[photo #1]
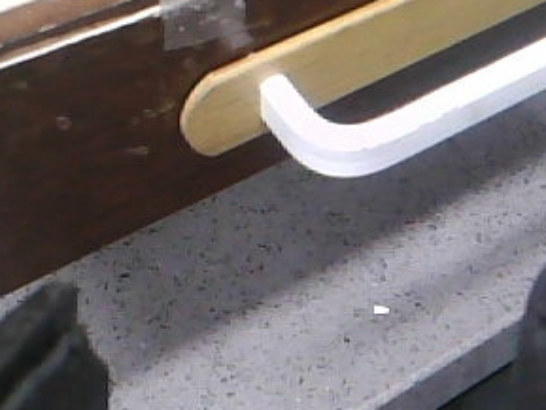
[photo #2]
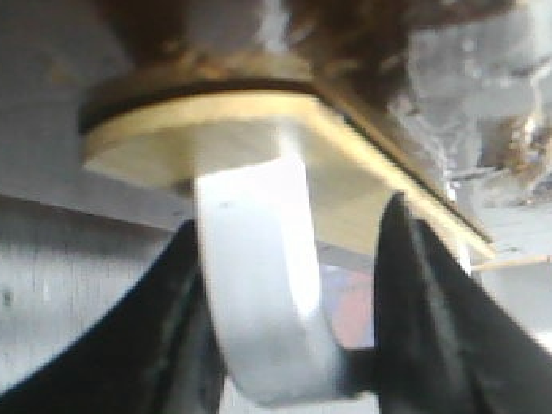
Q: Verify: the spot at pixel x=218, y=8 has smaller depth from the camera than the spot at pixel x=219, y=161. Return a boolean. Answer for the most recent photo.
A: True
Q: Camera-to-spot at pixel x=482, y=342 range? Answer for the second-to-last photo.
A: Around 34.5 centimetres.
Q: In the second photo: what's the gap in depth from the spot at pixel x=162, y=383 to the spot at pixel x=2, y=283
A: It's 19.9 centimetres deeper.
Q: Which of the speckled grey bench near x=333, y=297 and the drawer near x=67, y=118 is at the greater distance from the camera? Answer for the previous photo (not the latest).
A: The speckled grey bench, I'd say.
